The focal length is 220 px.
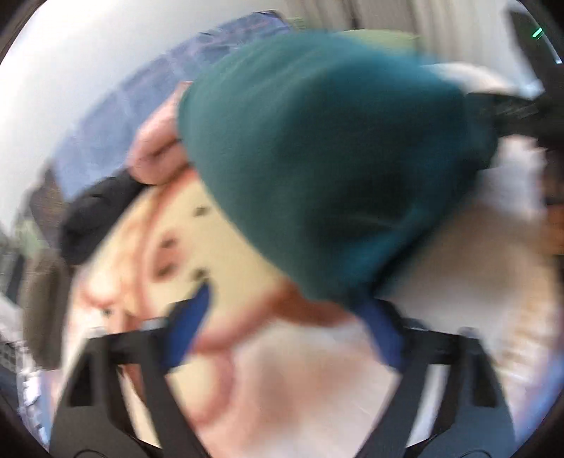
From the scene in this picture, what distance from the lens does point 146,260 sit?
220 mm

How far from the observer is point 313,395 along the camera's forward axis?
95 millimetres

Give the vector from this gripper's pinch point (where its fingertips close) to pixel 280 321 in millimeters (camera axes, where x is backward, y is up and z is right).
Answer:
(-5, -31, 0)

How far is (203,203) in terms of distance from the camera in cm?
24.5

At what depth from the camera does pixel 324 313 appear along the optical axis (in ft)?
0.42

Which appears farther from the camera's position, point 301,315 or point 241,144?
point 301,315

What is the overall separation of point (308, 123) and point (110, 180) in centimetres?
41.0

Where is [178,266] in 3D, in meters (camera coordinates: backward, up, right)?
(-0.200, -0.042, -0.104)

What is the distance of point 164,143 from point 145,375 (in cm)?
35.2

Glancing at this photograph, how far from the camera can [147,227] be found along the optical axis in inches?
10.10

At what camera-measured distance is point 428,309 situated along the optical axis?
9.7 cm

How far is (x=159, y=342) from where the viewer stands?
6.0cm

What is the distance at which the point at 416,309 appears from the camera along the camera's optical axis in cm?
10.0

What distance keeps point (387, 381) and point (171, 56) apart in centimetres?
129.2

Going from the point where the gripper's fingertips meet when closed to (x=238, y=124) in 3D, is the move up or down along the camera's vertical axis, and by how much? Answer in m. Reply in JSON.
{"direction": "up", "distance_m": 0.076}

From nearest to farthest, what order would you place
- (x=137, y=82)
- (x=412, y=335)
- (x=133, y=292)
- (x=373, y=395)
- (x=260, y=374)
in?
1. (x=412, y=335)
2. (x=373, y=395)
3. (x=260, y=374)
4. (x=133, y=292)
5. (x=137, y=82)

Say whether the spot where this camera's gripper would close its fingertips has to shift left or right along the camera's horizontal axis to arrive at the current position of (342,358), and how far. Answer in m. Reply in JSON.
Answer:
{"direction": "right", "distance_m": 0.036}

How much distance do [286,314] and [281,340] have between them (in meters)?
0.02

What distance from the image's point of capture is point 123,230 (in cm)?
27.9

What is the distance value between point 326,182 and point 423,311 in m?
0.10

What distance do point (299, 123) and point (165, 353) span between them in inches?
3.60

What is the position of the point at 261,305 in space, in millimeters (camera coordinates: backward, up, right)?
(-149, -58, -14)

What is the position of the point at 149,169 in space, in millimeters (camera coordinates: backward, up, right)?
(-303, 90, -217)

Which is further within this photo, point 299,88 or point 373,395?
point 373,395

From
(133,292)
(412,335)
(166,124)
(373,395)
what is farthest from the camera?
(166,124)

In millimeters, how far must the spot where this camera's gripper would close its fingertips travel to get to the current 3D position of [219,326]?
65

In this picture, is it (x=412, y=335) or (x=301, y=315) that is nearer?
(x=412, y=335)
